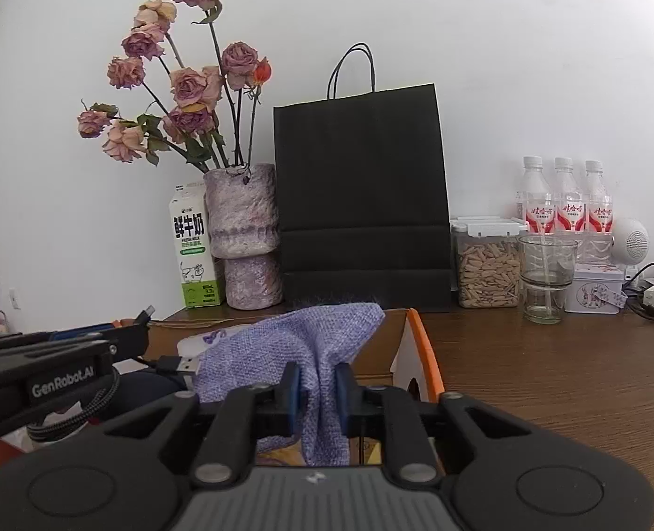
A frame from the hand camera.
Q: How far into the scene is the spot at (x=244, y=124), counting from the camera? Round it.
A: 22 inches
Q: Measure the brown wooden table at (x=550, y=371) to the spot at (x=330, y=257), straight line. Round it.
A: 14 inches
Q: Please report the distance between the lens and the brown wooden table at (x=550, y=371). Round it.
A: 11 inches
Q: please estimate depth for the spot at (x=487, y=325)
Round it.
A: 17 inches
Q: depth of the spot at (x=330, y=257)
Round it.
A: 21 inches
